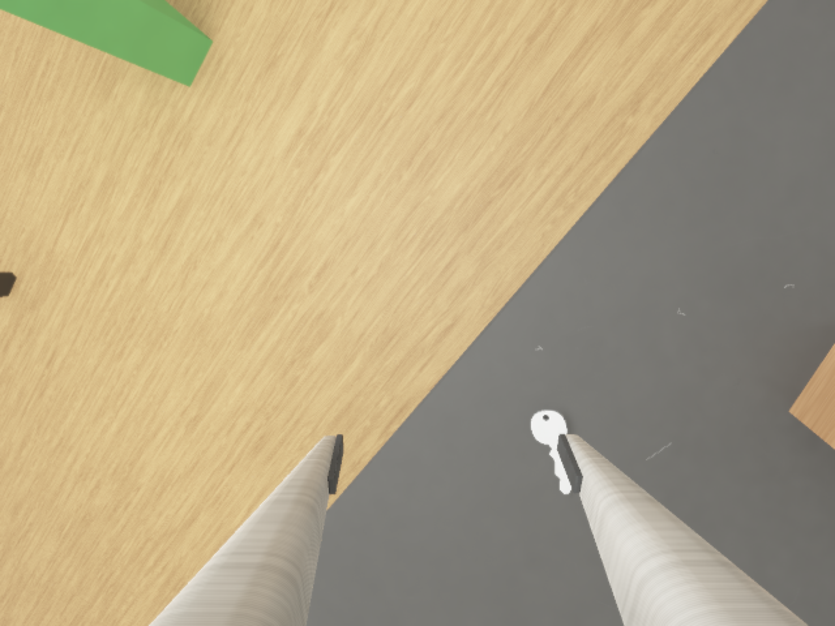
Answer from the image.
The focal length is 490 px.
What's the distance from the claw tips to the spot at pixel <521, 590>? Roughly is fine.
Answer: 0.24 m
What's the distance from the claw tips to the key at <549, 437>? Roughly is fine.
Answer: 0.18 m
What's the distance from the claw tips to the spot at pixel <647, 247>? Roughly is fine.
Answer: 0.19 m
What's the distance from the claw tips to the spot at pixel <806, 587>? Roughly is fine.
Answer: 0.26 m
